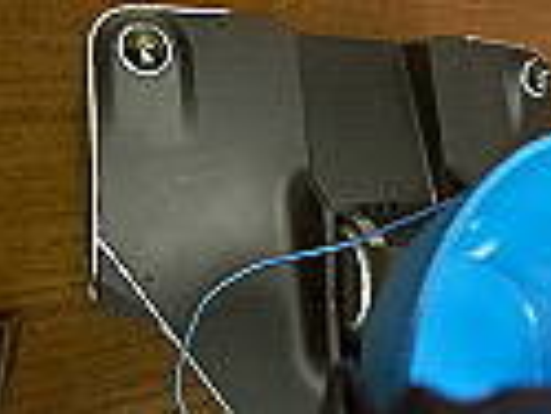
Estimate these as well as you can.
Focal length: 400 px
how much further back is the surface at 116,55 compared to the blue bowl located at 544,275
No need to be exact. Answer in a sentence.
From the camera, the surface at 116,55 is more distant than the blue bowl located at 544,275 by 0.23 m.

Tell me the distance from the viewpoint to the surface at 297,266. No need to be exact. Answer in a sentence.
From the lens, the surface at 297,266 is about 0.42 m away.

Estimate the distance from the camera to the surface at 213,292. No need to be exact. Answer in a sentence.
The distance between the lens and the surface at 213,292 is 0.40 m.

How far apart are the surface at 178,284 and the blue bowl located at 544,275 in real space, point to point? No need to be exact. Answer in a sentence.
The distance of the surface at 178,284 from the blue bowl located at 544,275 is about 0.31 m.

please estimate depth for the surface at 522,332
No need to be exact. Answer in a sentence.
The surface at 522,332 appears at a camera distance of 0.19 m.

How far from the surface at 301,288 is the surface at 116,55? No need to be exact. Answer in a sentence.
The vector from the surface at 116,55 to the surface at 301,288 has a length of 0.31 m.

